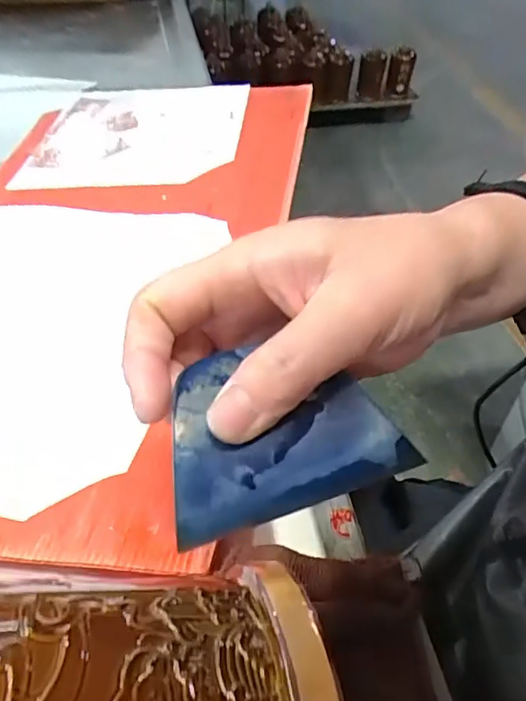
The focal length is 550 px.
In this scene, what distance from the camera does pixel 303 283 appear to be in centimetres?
18.6

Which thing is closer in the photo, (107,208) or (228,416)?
(228,416)

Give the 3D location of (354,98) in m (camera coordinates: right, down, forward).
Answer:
(0.373, -1.034, 2.263)

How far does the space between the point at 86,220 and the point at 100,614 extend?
371mm

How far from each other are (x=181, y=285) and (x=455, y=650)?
0.231 m

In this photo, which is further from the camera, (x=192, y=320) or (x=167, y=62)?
(x=167, y=62)

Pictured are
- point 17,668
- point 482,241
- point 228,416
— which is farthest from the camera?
point 482,241

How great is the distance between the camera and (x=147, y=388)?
176 millimetres

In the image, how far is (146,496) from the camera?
0.864ft

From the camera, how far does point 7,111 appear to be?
1.924 feet

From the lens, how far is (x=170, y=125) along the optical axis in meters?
0.539

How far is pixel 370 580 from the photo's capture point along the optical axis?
0.689 ft

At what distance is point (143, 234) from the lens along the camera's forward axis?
44.3cm

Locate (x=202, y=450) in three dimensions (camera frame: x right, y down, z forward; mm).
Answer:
(-19, 31, 170)

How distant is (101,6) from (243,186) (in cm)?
43.5

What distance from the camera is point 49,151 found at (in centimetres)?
53.3

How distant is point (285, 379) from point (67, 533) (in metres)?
0.149

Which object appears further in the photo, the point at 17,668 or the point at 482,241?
the point at 482,241

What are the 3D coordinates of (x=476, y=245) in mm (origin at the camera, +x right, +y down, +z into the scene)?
(83, -41, 215)

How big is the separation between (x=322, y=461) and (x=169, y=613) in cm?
6.5

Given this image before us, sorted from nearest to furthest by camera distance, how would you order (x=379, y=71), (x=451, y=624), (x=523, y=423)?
1. (x=451, y=624)
2. (x=523, y=423)
3. (x=379, y=71)

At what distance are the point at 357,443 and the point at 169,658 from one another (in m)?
0.086

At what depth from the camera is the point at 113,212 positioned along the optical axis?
1.426ft
